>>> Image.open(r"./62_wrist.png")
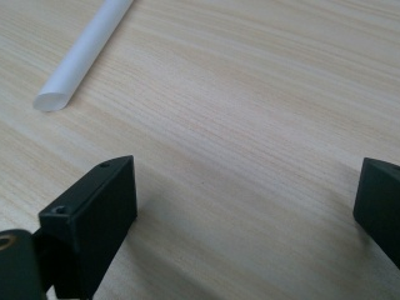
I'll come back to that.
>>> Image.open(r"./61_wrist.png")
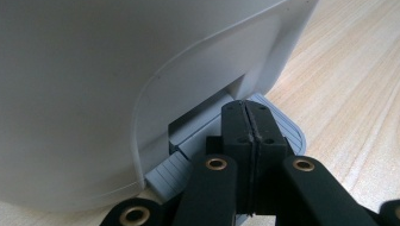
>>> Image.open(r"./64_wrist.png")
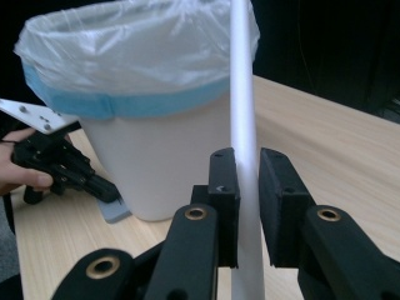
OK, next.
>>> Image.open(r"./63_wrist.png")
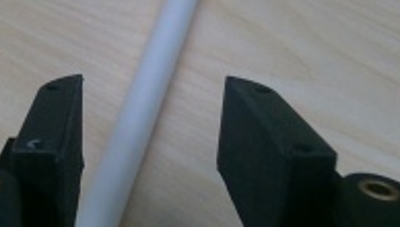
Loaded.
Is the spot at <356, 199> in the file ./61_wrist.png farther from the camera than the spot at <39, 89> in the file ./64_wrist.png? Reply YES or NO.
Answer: NO
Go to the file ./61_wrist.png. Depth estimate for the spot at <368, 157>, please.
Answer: 12.7 centimetres
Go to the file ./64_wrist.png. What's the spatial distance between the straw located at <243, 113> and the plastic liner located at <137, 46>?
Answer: 13.9 centimetres
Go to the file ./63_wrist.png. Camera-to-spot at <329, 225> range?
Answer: 7.4 centimetres
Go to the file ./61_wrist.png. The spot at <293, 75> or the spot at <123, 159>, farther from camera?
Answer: the spot at <293, 75>
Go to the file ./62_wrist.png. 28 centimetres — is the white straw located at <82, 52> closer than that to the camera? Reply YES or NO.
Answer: YES
